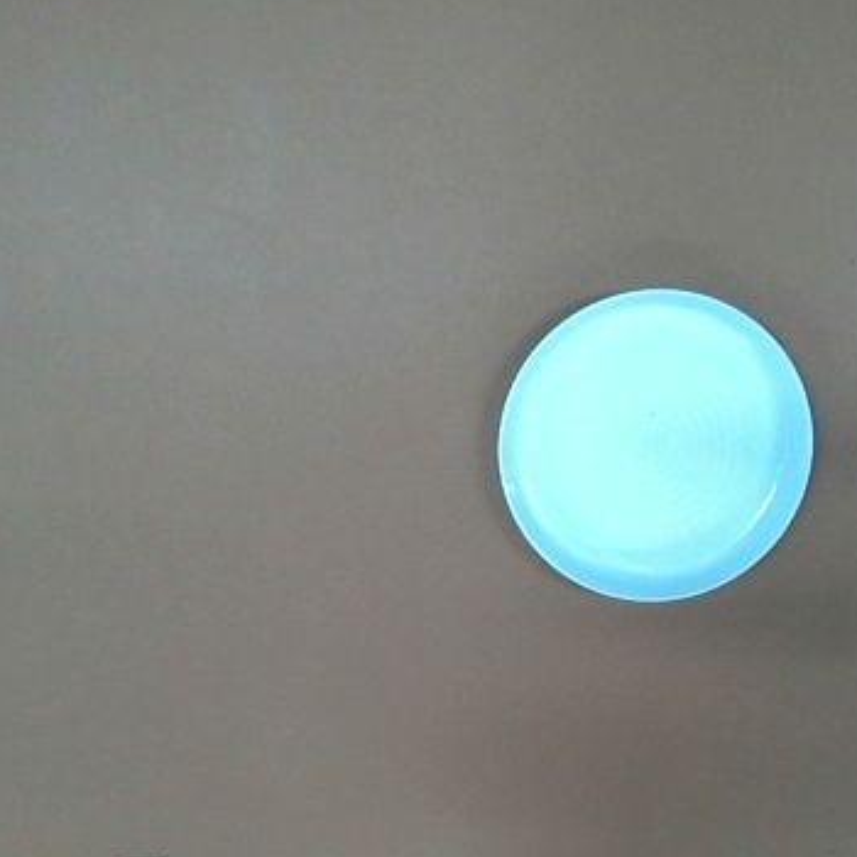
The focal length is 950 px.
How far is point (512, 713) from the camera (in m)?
0.624
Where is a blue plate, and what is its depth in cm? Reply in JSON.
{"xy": [657, 419], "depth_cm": 57.0}
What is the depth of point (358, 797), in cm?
64.3
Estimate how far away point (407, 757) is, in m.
0.634
